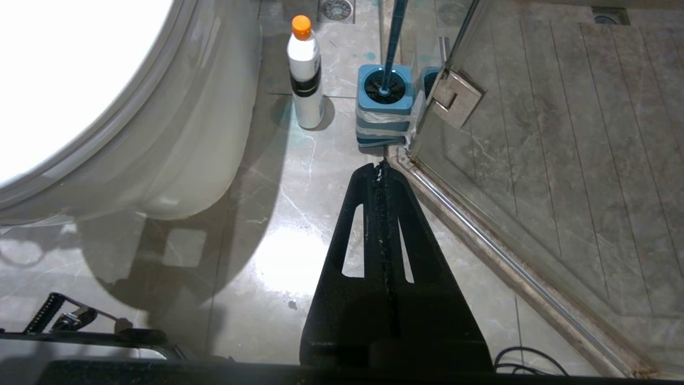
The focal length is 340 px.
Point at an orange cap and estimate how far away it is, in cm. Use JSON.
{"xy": [300, 22], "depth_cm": 54.8}
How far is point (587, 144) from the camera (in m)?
0.375
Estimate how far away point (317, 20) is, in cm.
88.4
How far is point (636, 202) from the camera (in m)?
0.382
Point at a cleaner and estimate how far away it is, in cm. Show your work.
Location: (302, 46)
Edges: (290, 73), (320, 70)
Span in pixels = √((320 − 290)² + (73 − 70)²) = 30 px
True span ≈ 5.5 cm
Depth = focal length × true span / span in pixels = 340 × 5.5 / 30 = 62.3 cm
